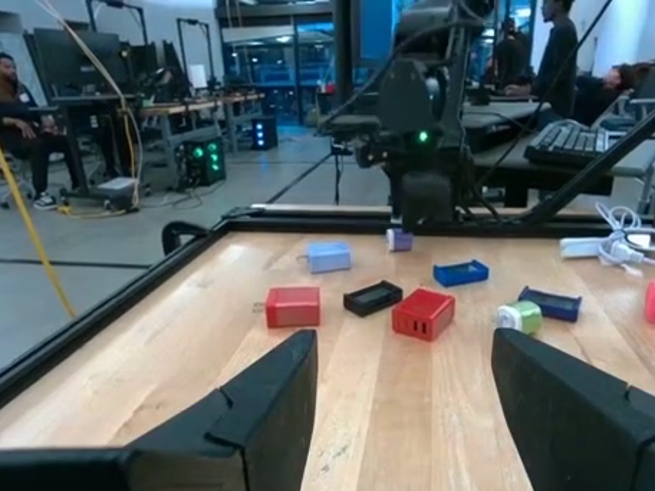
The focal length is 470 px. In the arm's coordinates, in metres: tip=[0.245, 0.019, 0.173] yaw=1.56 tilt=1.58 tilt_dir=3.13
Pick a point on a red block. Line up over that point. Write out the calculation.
Red block: at (424, 313)
Going straight down, the gripper lands: below the image
Offset right in the image ≈ 0.048 m
Offset up in the image ≈ 0.322 m
Image right, in the arm's axes = (cos(yaw), sin(yaw)) = (cos(1.56), sin(1.56)) = (0.011, 1.000)
Image up, in the arm's axes = (-sin(yaw), cos(yaw)) = (-1.000, 0.011)
Move = offset right × image right + offset up × image up = 0.048 × (0.011, 1.000) + 0.322 × (-1.000, 0.011) = (-0.321, 0.052) m
New position = tip + move = (0.245, 0.019) + (-0.321, 0.052) = (-0.076, 0.071) m
Distance to move = √((-0.321)² + 0.052²) = 0.325 m
Already lined up (within 0.02 m)? 0.325 ≥ 0.02, so no
